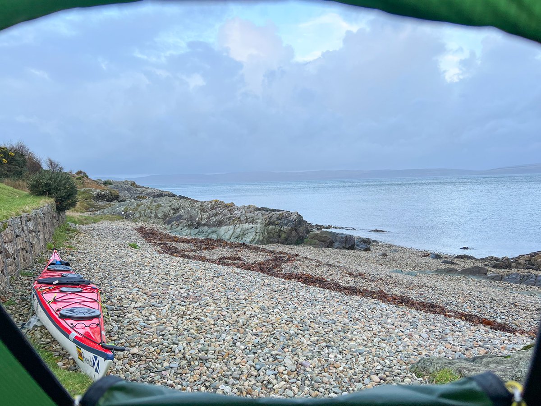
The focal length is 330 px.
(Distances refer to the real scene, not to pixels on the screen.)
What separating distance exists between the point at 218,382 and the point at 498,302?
1173cm

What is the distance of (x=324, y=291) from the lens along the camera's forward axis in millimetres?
9578

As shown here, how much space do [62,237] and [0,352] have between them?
14.2 metres

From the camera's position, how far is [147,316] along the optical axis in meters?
6.18

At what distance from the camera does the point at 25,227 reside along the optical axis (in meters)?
8.34

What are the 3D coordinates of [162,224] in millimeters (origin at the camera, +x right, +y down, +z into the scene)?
(-8212, 1663, 24969)

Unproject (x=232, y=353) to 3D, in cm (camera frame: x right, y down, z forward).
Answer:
(-58, 231, 504)

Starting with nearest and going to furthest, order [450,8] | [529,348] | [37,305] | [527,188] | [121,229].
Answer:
[450,8] → [529,348] → [37,305] → [121,229] → [527,188]

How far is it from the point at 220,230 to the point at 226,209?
3465 millimetres

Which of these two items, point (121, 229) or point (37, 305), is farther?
point (121, 229)

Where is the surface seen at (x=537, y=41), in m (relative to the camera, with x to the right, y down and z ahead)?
(0.85, -0.51, 1.04)

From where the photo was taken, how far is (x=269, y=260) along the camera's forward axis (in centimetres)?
1566

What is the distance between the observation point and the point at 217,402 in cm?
117

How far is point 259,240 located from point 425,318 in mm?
14038

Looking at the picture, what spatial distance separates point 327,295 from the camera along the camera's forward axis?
9055mm

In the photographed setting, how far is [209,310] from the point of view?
666 cm

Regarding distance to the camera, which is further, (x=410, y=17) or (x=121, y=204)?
(x=121, y=204)

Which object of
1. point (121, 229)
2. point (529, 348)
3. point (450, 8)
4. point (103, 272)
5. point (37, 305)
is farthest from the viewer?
point (121, 229)

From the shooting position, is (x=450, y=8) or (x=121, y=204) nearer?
(x=450, y=8)

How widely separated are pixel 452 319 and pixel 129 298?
7.89 m

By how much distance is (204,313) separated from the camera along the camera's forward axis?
255 inches

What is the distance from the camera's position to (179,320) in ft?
20.0

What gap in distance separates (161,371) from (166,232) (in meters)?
18.1
